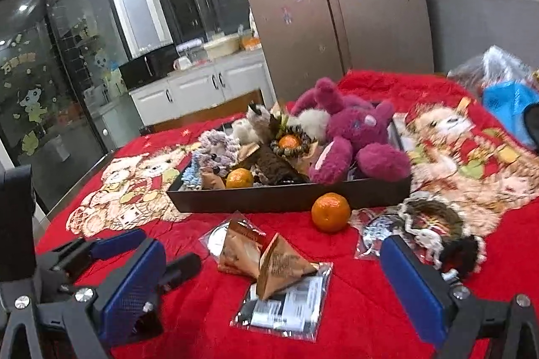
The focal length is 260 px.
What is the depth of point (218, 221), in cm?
31.3
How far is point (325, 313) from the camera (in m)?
0.179
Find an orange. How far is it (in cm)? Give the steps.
Pixel: (330, 210)
Opposite edges: (324, 232), (336, 194)
Size in pixels = √((336 − 324)² + (232 − 194)²) = 40 px
Real size ≈ 4.0 cm
Depth = focal length × real size / size in pixels = 260 × 4.0 / 40 = 26.0 cm
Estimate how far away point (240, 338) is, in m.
0.175
